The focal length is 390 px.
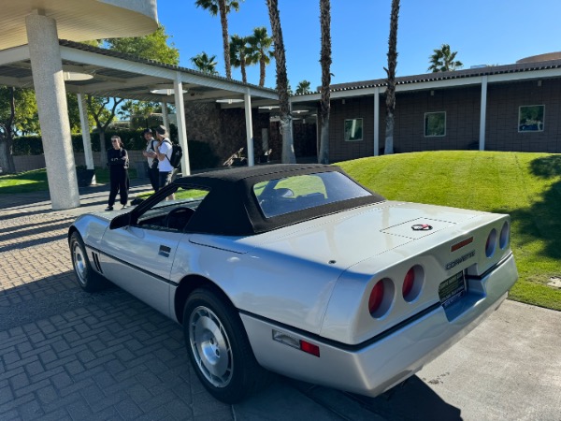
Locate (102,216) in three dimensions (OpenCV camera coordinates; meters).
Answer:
(-1.91, 0.07, 4.21)

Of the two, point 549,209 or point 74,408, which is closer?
point 74,408

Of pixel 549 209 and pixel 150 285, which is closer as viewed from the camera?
pixel 150 285

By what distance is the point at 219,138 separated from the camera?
24.1 metres

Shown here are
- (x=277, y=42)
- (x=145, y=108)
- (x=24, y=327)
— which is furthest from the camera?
(x=145, y=108)

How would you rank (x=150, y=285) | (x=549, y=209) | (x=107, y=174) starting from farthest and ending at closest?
1. (x=107, y=174)
2. (x=549, y=209)
3. (x=150, y=285)

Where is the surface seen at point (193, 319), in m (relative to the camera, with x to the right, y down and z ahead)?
(-0.61, 0.76, 2.73)

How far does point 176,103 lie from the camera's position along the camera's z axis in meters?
14.3

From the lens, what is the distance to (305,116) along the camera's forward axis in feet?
100

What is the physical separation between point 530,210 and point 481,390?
16.2ft

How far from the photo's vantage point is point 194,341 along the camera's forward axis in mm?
2754

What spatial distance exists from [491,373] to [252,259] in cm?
191

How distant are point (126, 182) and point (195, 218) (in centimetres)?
735

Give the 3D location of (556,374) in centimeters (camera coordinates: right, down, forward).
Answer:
(191, 113, 271)

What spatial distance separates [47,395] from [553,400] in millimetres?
3363

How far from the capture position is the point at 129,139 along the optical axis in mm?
25906

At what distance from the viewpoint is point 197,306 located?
2.65 meters

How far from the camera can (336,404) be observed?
253 cm

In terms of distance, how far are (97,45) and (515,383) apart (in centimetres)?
3031

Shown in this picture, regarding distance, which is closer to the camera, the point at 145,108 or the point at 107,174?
the point at 107,174

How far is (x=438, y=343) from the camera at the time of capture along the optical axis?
2135 millimetres

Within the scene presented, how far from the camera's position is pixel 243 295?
2281 millimetres

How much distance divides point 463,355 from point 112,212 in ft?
12.1
